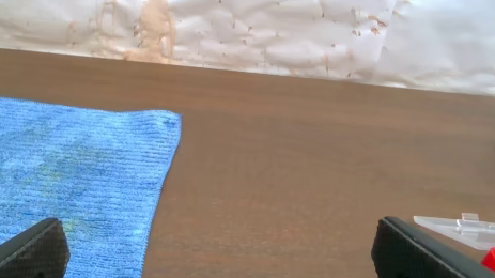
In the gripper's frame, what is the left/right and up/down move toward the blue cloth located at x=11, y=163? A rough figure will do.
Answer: 0.22 metres to the left and 0.13 metres down
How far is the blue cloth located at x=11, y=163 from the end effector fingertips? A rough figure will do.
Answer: 0.34 metres
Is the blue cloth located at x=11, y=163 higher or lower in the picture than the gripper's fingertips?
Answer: higher
